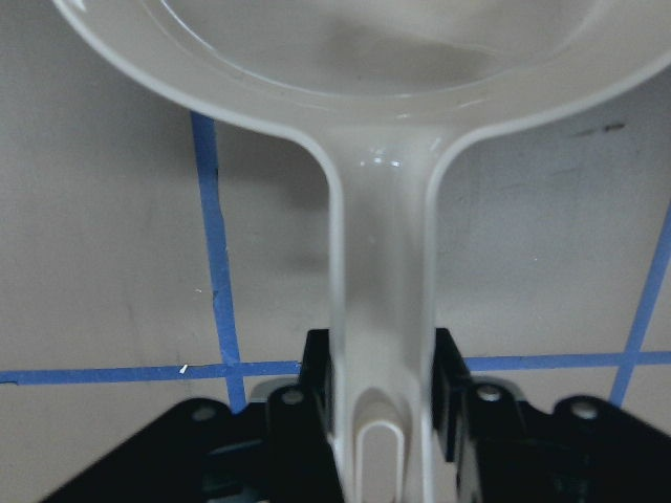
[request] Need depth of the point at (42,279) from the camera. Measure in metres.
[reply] Around 0.241 metres.
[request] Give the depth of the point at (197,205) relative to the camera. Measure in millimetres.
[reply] Its depth is about 233 millimetres.
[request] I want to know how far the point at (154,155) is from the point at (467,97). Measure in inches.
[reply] About 5.5 inches.
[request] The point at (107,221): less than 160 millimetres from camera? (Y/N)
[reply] N
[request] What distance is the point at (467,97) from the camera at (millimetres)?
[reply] Its depth is about 178 millimetres.
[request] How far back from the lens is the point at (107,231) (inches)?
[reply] It's roughly 9.3 inches from the lens.
